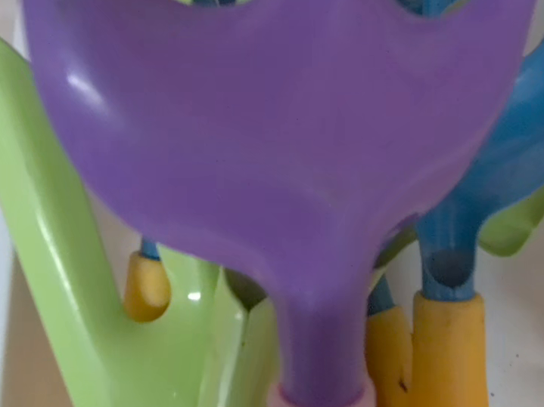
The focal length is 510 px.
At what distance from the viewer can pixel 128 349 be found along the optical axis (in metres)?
0.12

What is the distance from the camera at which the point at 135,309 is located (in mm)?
122

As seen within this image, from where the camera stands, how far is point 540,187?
0.12 metres

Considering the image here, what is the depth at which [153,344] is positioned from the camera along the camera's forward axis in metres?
0.12

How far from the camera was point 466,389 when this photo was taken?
0.12 metres

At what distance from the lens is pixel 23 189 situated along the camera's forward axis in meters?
0.11

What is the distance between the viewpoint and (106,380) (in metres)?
0.12

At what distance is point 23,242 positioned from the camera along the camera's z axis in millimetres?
113

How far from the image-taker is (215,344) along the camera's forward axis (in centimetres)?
12.0
